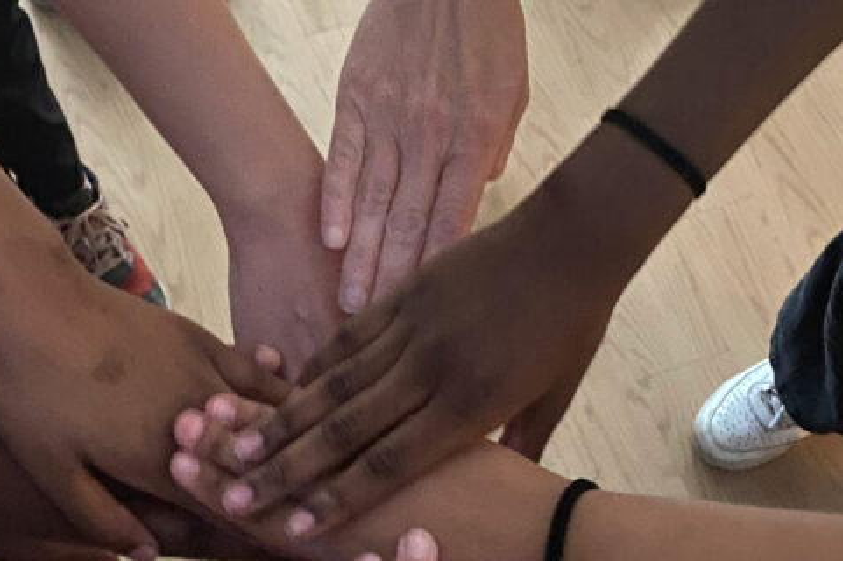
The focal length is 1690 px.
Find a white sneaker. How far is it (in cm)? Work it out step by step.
Pixel: (745, 421)
Endpoints: (710, 463), (773, 370)
Size in the image = sqrt((773 - 710)^2 + (463 - 370)^2) = 112 px
Actual size: about 10.9 cm
Distance from the camera = focal length * actual size / size in the image = 1690 * 10.9 / 112 = 164.5 cm
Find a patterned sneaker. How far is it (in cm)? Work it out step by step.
Pixel: (106, 244)
Endpoints: (70, 198), (163, 307)
Size in the image = sqrt((163 - 70)^2 + (307 - 198)^2) = 143 px
Actual size: about 14.1 cm
Distance from the camera = focal length * actual size / size in the image = 1690 * 14.1 / 143 = 166.6 cm
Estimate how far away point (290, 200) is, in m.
1.344
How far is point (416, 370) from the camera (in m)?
1.150
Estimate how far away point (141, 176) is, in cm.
185.8
